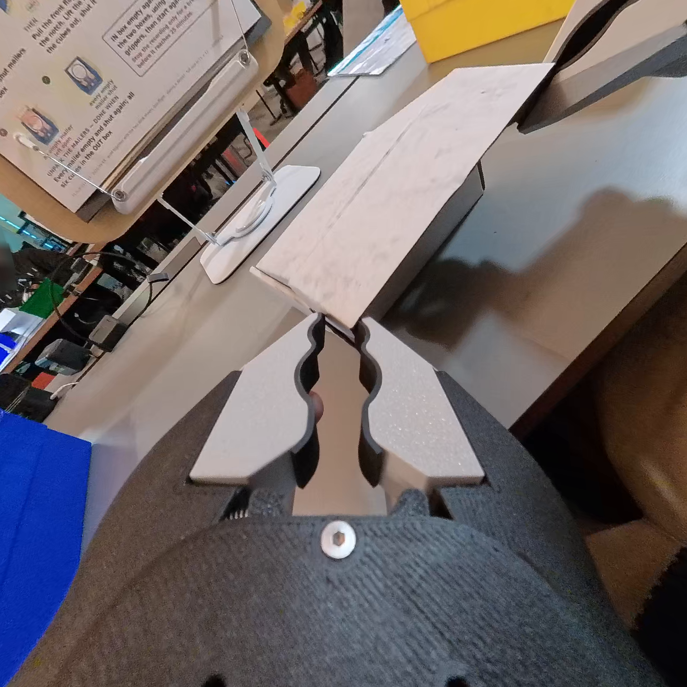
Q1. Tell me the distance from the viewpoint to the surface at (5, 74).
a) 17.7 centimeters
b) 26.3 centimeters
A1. b

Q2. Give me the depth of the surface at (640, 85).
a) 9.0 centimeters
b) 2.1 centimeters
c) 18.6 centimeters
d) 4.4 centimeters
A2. c

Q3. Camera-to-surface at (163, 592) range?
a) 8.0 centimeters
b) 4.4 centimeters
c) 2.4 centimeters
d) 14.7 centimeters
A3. b

